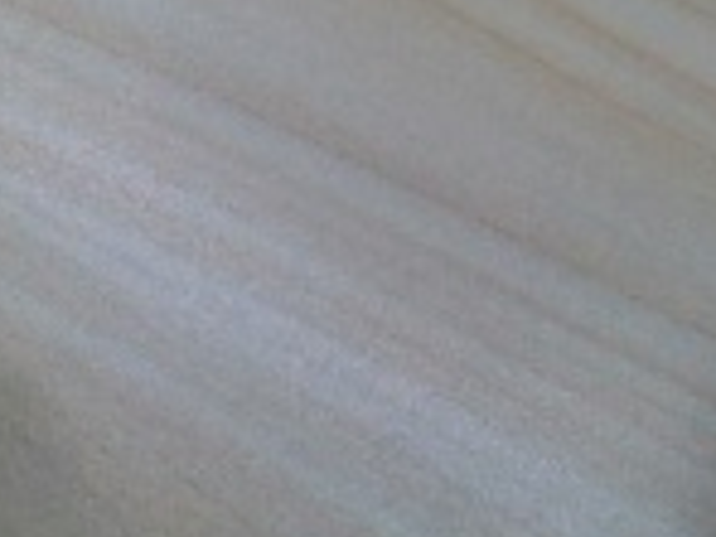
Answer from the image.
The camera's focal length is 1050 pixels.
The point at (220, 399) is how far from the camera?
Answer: 102 mm
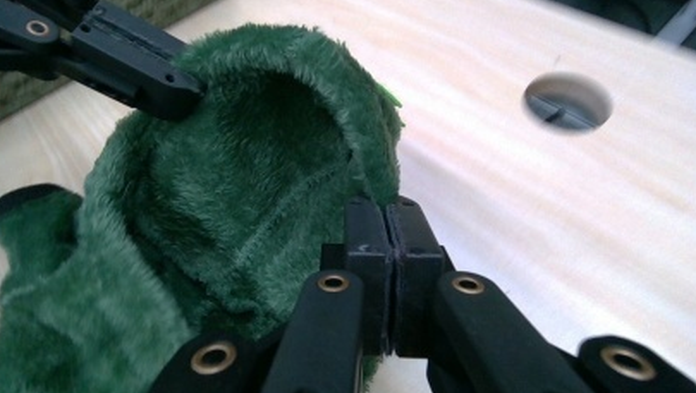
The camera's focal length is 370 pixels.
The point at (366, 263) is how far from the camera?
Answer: 76 mm
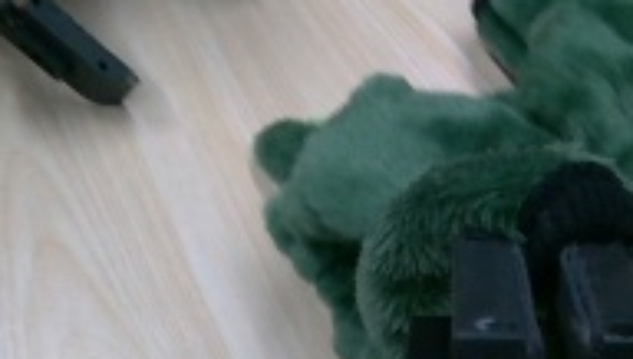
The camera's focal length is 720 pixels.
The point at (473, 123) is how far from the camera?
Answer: 171 mm
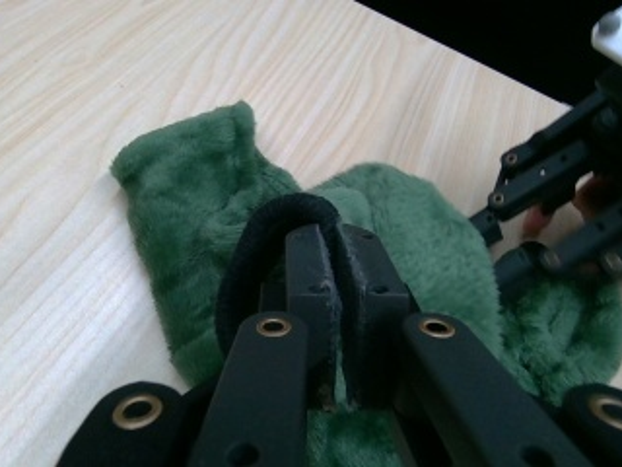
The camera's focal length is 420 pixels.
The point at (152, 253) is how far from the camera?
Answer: 189 mm
